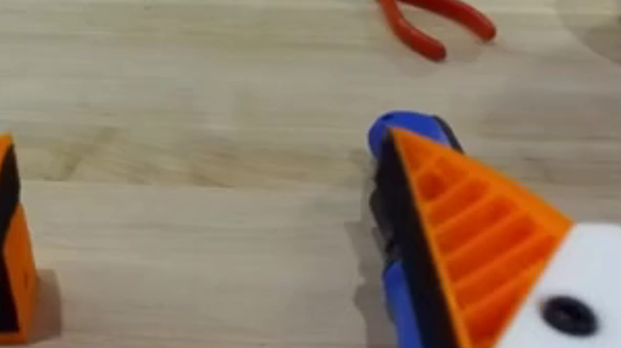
the point at (163, 101) z distance from camera	45.0 cm
depth reading for the point at (290, 201)	40.1 cm
depth to the point at (82, 169)	40.1 cm
farther target (the point at (532, 5), the point at (296, 236))	the point at (532, 5)
the point at (532, 5) → the point at (353, 96) length	17.9 cm
